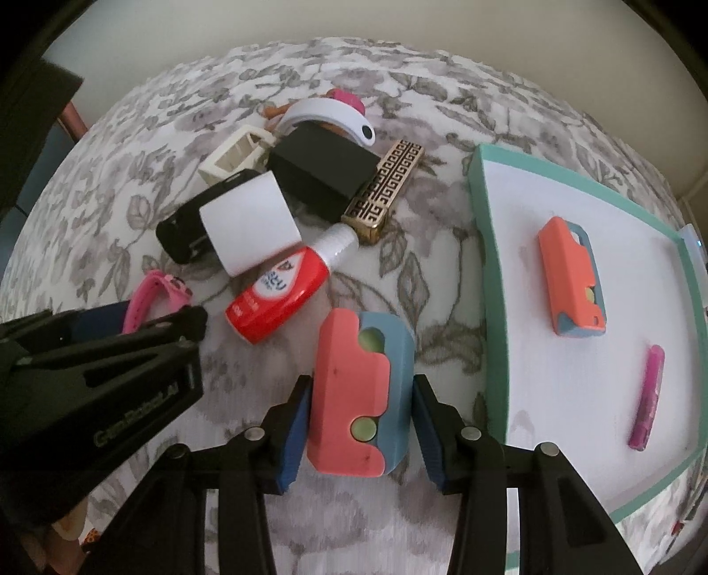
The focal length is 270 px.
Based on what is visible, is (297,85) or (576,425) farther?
(297,85)

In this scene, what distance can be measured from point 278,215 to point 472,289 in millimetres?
106

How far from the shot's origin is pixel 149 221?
160 mm

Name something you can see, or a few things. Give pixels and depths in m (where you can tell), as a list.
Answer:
- black box [323,173]: 0.123 m
- magenta tube [648,398]
- white band [328,115]
- coral-and-blue block [359,394]: 0.101 m
- teal-rimmed white tray [487,248]: 0.124 m
- gold patterned case [385,190]: 0.140 m

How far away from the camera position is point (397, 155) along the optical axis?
0.150 metres

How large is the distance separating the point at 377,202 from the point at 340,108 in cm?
6.5

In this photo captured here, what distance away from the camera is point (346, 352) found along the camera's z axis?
0.106 meters

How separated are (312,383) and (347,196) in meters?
0.089

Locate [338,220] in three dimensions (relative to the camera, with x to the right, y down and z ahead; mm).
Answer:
(-11, -49, 141)

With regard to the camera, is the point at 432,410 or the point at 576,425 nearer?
the point at 432,410

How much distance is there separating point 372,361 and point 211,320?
93 mm

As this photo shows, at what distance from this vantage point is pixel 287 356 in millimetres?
129

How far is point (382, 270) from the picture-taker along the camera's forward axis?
142 mm

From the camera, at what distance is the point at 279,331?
0.133 metres

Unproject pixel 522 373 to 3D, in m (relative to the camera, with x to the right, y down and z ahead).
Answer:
(0.084, 0.032, 0.120)

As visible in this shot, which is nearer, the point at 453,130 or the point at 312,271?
the point at 312,271

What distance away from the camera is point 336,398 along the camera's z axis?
10.0cm

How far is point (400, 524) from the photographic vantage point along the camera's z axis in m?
0.102
